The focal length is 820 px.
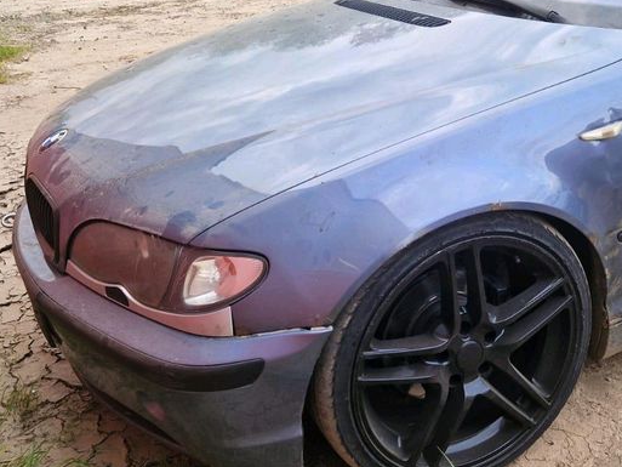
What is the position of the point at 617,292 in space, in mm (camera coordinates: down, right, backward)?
(157, 798, -2064)

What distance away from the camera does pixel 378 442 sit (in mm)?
1911

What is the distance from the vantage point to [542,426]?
2117 millimetres

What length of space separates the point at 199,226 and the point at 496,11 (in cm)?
116

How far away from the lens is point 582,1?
7.13 feet

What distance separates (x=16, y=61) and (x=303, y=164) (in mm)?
5939

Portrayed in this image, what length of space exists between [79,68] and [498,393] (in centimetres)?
539

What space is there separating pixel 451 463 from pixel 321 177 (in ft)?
2.63

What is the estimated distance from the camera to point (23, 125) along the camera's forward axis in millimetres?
5334

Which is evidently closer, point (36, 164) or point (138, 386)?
point (138, 386)

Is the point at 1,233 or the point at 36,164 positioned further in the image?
the point at 1,233

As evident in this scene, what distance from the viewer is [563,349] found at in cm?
206

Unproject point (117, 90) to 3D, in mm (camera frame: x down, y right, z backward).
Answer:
(-432, -575, -2532)

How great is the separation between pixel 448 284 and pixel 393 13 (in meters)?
1.05

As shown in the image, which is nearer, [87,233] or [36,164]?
[87,233]

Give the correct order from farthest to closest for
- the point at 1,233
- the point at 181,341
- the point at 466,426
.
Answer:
the point at 1,233, the point at 466,426, the point at 181,341

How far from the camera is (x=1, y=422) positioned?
256 centimetres

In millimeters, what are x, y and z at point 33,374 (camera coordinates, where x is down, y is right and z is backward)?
(447, -880, -2804)

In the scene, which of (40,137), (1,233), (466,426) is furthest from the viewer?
(1,233)

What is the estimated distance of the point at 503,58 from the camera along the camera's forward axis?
205 cm

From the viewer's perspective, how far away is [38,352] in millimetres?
2930

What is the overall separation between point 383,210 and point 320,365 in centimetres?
36

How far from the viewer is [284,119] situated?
1995 millimetres
